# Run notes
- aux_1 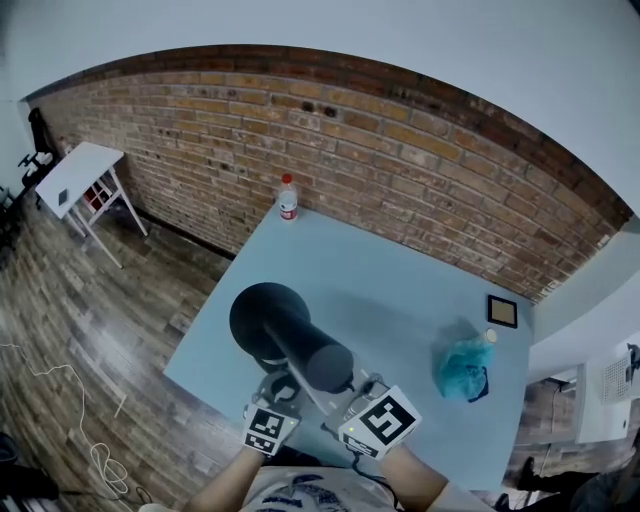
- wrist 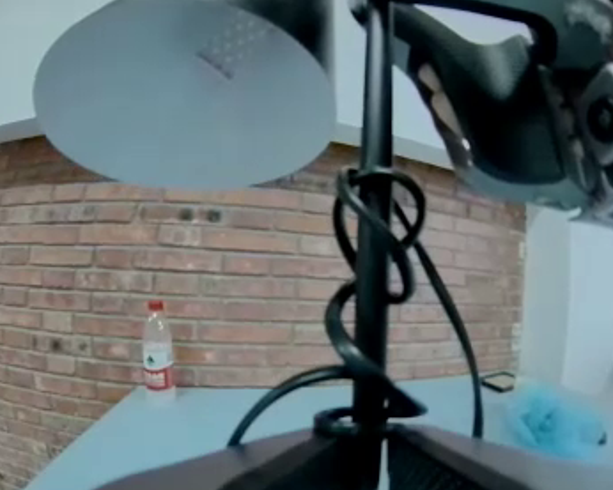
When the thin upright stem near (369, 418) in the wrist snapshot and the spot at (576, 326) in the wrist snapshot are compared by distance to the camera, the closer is the thin upright stem near (369, 418) in the wrist snapshot.
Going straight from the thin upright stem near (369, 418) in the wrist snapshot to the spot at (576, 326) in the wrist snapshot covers 38.4 inches.
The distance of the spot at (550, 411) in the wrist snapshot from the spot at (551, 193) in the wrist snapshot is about 21.0 inches.
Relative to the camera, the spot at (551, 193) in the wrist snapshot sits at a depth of 4.0 inches.
